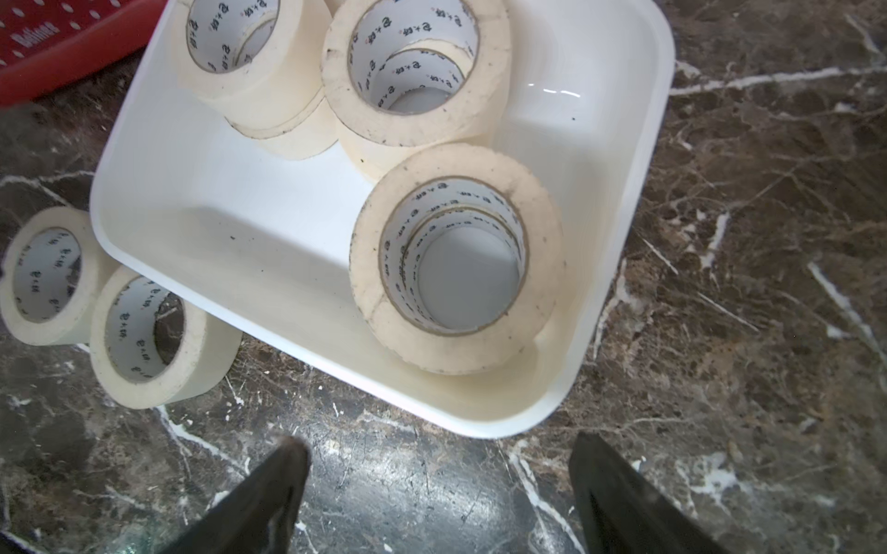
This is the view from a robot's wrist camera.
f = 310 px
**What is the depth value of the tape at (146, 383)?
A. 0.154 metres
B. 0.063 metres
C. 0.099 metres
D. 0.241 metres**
D.

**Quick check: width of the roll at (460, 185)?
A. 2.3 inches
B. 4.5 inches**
B.

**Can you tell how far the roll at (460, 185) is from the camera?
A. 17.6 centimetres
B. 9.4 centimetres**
A.

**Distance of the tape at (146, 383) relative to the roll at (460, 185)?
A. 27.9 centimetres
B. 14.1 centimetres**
A.

